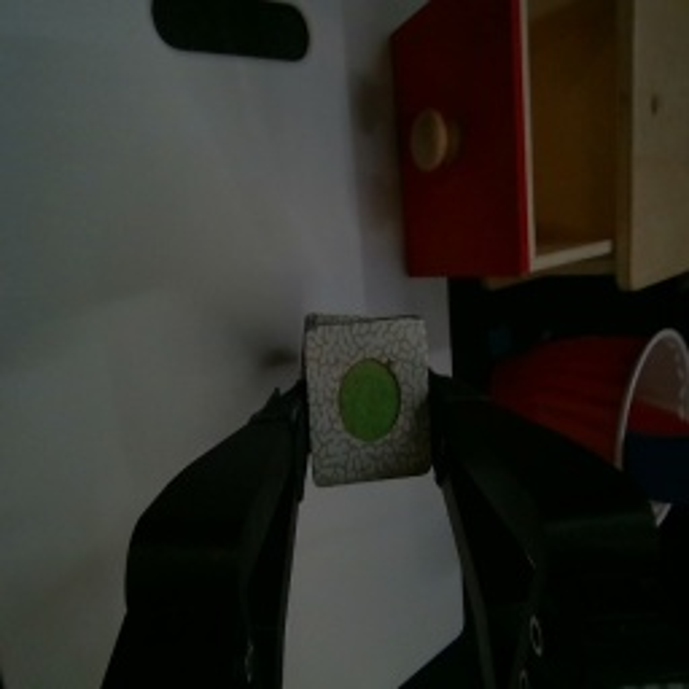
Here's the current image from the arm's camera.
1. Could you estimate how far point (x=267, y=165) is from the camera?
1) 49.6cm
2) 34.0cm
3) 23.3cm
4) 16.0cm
3) 23.3cm
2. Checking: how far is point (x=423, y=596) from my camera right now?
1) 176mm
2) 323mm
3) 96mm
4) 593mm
2) 323mm
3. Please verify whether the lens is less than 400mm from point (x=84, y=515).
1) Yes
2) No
1) Yes
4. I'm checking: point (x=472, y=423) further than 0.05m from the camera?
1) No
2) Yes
2) Yes
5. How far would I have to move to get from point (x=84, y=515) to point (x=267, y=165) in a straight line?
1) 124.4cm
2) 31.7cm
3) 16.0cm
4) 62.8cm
3) 16.0cm
